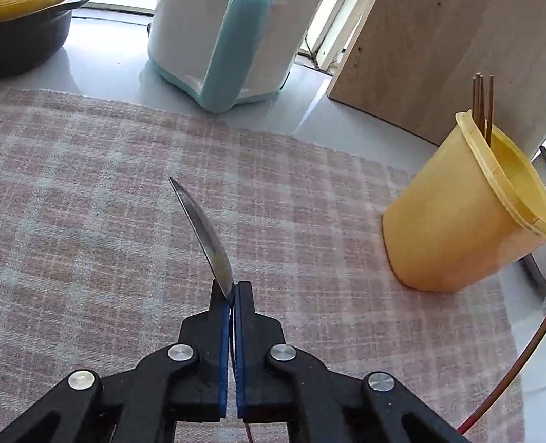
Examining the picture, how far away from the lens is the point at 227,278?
11.4 centimetres

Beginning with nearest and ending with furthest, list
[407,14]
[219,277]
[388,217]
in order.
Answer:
[219,277] < [388,217] < [407,14]

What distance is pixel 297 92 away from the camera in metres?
0.39

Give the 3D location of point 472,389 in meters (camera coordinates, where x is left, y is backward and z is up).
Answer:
(-0.212, -0.244, -0.172)

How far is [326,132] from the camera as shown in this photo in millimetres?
363

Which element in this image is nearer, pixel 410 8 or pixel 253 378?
pixel 253 378

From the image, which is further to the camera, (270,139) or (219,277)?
(270,139)

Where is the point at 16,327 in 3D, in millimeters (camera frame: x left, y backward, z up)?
(147, -133, -65)

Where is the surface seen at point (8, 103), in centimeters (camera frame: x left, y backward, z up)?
(24.2, -20.2, 11.0)

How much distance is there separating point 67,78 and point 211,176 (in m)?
0.19

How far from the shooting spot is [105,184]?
0.682ft

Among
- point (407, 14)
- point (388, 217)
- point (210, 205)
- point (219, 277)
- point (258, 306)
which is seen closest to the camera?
point (219, 277)

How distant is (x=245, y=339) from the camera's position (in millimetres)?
89

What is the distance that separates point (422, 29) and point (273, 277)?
1.258 ft

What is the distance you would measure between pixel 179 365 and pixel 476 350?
0.34 meters

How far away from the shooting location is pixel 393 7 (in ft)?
1.04

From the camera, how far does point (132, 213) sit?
0.676 ft

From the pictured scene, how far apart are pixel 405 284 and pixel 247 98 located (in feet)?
0.79

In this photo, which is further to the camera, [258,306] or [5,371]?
[258,306]

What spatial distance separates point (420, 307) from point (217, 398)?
25.8 centimetres

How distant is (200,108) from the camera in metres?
0.30

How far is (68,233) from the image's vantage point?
0.18 metres

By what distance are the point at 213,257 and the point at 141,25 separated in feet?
1.32
